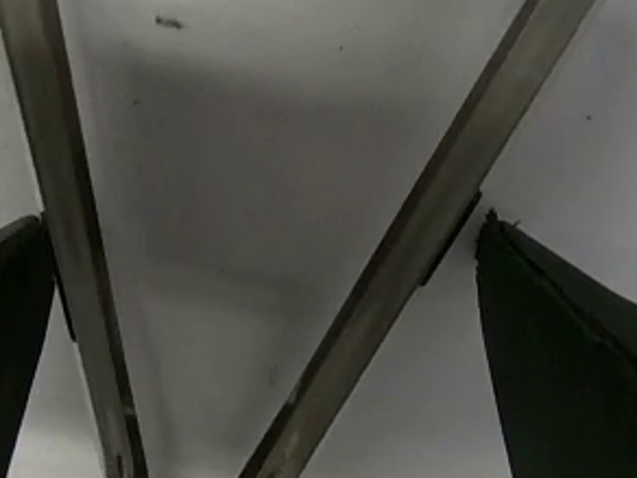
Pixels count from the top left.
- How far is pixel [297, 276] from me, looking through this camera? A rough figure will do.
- About 0.16 m from the camera.
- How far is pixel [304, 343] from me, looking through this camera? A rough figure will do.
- About 0.16 m from the camera.
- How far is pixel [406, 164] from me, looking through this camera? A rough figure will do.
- About 0.14 m from the camera.
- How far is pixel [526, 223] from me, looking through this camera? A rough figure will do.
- About 0.15 m from the camera.
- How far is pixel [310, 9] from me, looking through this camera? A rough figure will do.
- About 0.13 m from the camera.
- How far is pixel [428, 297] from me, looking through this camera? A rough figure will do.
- About 0.16 m from the camera.
